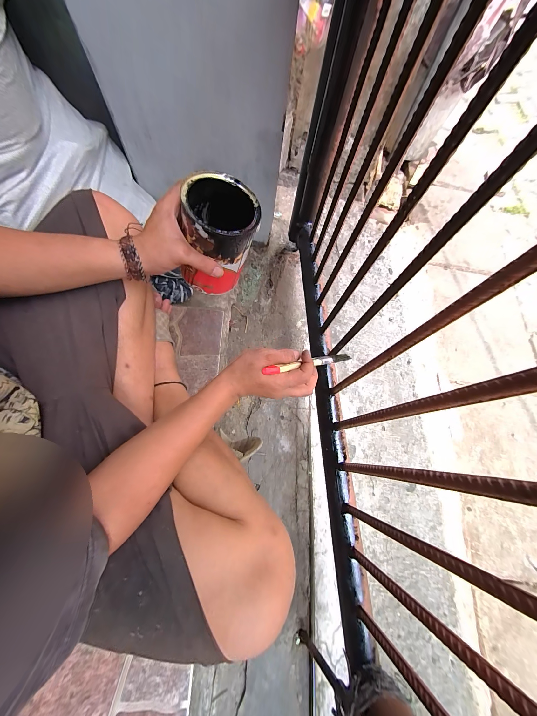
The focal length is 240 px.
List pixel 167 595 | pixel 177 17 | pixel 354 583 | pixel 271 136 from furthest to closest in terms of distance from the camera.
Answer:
1. pixel 271 136
2. pixel 177 17
3. pixel 354 583
4. pixel 167 595

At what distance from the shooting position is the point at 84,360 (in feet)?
1.078

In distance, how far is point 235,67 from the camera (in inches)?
17.18

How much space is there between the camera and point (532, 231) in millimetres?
1427

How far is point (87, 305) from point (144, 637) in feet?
1.234

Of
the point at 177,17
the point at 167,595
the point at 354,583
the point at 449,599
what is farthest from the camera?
the point at 449,599

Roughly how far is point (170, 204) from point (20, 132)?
0.296 m

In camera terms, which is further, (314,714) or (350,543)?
(314,714)

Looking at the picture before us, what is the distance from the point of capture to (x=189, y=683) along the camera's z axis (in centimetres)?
36.9

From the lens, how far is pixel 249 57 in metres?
0.420

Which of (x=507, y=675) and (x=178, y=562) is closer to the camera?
(x=178, y=562)

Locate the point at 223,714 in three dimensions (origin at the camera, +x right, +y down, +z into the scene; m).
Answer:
(-0.071, 0.568, 0.385)

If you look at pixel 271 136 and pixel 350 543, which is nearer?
pixel 350 543

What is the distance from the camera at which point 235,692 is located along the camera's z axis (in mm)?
397

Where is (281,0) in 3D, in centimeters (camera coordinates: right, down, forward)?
(1.9, -54.0, 36.5)

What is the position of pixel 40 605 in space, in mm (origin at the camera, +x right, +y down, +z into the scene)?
(-167, 182, 177)

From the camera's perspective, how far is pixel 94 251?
294 millimetres

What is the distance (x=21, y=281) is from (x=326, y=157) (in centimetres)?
53.8

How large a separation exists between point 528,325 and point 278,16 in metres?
1.573

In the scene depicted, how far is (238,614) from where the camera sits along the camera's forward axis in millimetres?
219

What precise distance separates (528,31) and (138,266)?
36.8 cm

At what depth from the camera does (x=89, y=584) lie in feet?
0.702

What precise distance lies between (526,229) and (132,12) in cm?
209.4
